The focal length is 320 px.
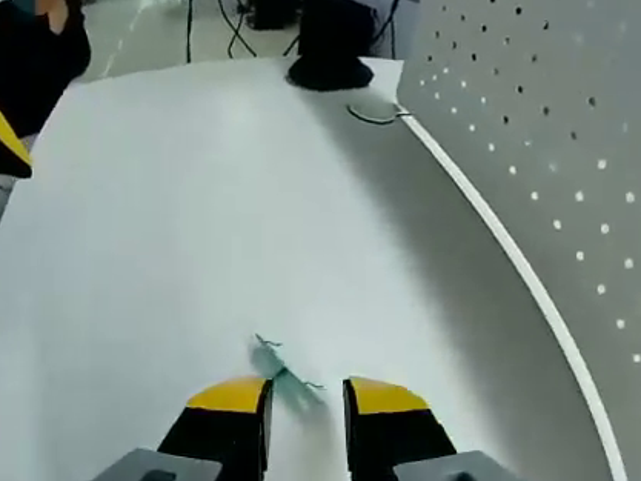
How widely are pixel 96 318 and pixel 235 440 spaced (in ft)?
0.409

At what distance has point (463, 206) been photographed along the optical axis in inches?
9.41

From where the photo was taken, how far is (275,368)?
145 millimetres

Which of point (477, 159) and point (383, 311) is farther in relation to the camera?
point (477, 159)

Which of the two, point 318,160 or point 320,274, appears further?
point 318,160

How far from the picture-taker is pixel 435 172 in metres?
0.261

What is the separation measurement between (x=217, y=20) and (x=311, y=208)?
3.756 metres

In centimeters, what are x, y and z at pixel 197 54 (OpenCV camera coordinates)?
(-98.1, -150.0, 217.7)

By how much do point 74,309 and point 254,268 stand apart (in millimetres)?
109

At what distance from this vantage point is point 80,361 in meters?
0.124

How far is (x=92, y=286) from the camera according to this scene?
151mm

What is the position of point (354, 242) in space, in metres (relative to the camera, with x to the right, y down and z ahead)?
(0.021, 0.001, 0.201)

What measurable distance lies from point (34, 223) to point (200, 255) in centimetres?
14.0

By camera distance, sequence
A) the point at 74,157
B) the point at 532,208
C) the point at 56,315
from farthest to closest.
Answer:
the point at 74,157 > the point at 532,208 > the point at 56,315

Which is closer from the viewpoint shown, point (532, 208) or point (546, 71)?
point (546, 71)

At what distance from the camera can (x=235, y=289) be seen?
168 millimetres

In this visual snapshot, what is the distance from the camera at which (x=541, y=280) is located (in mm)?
186

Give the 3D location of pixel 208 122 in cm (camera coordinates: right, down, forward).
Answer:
(-10.0, -10.6, 26.5)

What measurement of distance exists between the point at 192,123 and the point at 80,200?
12.1 centimetres

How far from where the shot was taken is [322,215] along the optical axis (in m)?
0.210

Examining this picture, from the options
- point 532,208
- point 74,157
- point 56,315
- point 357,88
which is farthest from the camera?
point 357,88

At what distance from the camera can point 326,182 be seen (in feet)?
0.763

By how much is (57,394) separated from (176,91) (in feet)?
1.001
